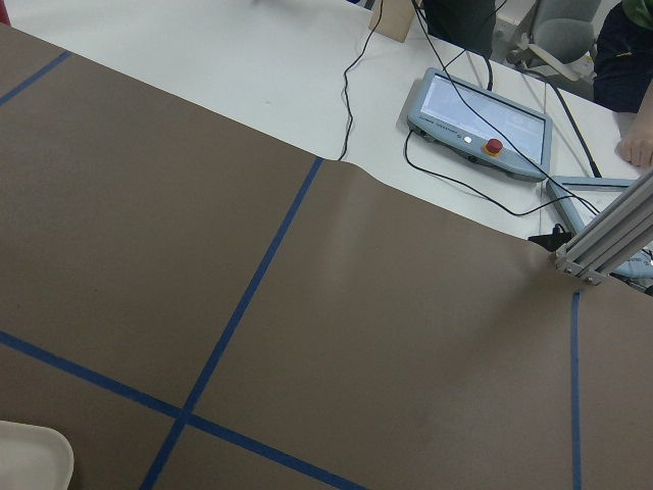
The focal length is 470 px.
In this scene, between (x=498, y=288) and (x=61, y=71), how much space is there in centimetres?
66.5

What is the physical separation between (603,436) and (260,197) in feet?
1.609

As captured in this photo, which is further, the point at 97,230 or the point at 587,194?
the point at 587,194

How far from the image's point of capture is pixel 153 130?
0.637m

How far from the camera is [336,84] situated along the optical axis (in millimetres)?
973

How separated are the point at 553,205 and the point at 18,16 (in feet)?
3.445

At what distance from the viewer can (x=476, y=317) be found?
584 mm

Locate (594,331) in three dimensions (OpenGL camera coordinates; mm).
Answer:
(347, -109, -616)

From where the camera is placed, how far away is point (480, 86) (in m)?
1.099

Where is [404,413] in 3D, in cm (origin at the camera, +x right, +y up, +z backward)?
(8.0, -17.2, -49.1)

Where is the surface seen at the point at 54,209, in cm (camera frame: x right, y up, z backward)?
(-30.6, 4.3, -53.2)

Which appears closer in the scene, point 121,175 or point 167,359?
point 167,359

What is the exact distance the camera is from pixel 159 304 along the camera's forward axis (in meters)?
0.497

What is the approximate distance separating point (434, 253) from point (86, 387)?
428 mm

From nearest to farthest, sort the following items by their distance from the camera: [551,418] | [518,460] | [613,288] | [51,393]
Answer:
[51,393], [518,460], [551,418], [613,288]

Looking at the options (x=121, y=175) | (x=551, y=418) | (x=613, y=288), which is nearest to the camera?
(x=551, y=418)

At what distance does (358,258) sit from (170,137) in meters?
0.300

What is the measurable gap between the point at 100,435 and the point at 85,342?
3.59 inches

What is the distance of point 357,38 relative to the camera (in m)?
1.099

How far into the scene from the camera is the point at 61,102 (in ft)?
2.056

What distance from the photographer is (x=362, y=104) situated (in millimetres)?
956

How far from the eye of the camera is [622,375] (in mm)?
586

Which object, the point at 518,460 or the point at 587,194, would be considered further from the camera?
the point at 587,194
